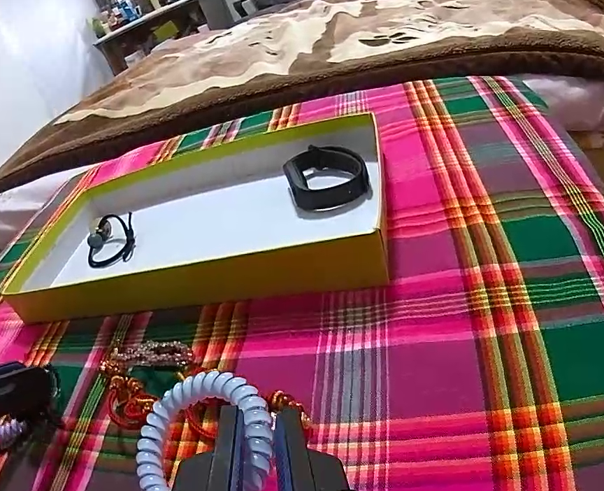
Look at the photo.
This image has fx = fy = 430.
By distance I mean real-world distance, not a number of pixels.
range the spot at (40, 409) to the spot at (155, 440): 109 mm
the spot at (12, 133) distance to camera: 1573 mm
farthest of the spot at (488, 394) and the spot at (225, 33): the spot at (225, 33)
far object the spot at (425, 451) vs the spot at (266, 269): the spot at (266, 269)
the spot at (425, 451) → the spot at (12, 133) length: 2039 mm
